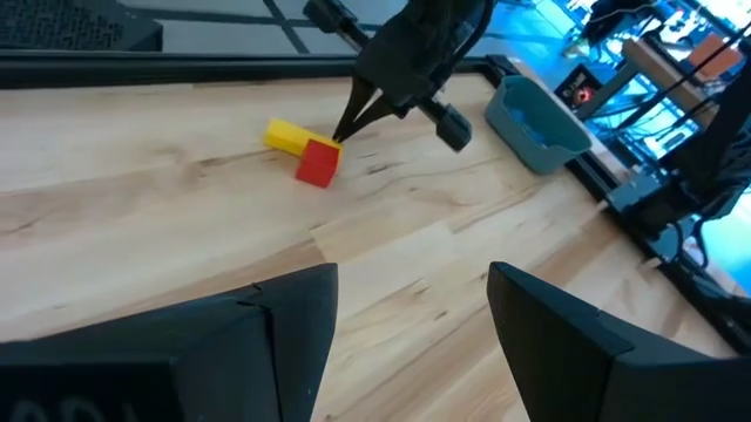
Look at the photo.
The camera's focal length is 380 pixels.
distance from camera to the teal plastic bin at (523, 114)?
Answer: It's roughly 61.5 centimetres from the lens.
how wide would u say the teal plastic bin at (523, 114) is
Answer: roughly 14.1 centimetres
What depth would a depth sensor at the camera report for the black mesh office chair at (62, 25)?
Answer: Approximately 67.0 centimetres.
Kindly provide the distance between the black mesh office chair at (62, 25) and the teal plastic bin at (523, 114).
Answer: 81.9 centimetres
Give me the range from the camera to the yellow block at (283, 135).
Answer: About 36.0 centimetres.
